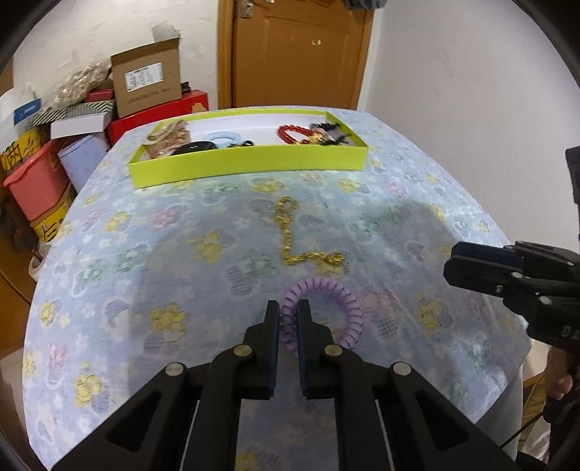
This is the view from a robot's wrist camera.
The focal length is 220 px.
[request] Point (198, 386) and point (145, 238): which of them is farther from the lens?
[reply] Point (145, 238)
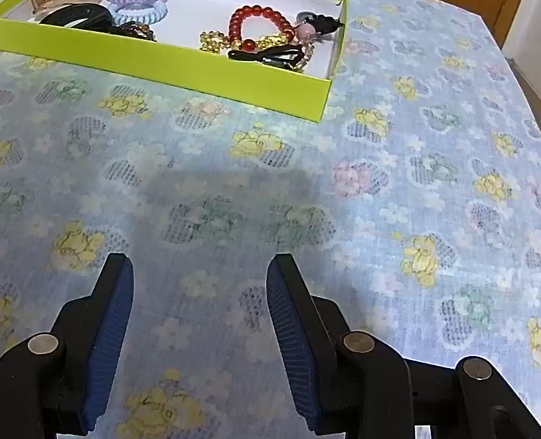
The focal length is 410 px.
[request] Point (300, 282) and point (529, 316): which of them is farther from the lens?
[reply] Point (529, 316)
